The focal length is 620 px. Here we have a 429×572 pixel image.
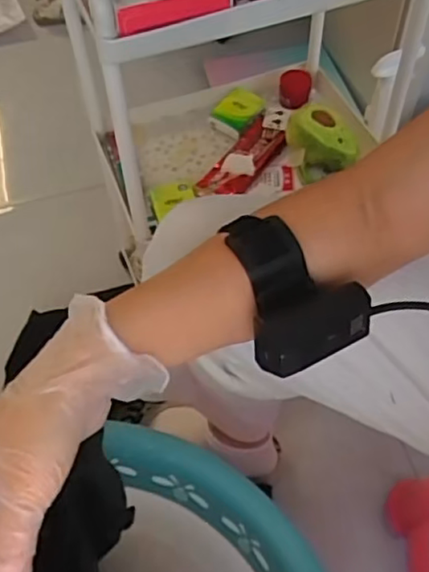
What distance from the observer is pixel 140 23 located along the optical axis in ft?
1.44

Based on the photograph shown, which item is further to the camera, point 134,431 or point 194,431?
point 194,431

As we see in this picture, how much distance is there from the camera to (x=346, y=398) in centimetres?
46.5

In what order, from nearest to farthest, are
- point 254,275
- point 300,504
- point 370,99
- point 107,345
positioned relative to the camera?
point 107,345
point 254,275
point 300,504
point 370,99

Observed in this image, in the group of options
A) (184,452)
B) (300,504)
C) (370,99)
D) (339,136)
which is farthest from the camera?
(370,99)

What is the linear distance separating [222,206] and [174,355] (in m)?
0.15

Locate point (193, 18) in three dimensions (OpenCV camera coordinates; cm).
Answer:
(-1.6, -20.0, 45.0)

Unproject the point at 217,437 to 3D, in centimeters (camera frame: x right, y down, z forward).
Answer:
(0.4, 16.9, 71.9)

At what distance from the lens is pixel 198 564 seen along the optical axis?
1.664 ft

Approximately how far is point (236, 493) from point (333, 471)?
0.39m

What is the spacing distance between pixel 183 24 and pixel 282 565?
0.38m

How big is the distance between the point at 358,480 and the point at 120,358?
562 millimetres

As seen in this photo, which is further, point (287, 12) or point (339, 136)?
point (339, 136)

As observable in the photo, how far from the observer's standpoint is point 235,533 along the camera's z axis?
17.72 inches

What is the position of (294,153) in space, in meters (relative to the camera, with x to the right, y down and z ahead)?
(0.090, -0.148, 0.687)

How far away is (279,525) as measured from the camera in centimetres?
42.5

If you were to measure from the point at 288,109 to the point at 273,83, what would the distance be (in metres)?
0.05

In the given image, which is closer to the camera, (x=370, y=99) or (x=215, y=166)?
(x=215, y=166)

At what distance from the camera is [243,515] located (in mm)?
437

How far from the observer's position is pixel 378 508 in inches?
30.99

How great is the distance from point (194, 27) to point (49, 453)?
12.62 inches

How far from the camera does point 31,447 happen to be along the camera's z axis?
11.65 inches

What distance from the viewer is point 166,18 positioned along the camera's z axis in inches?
17.47
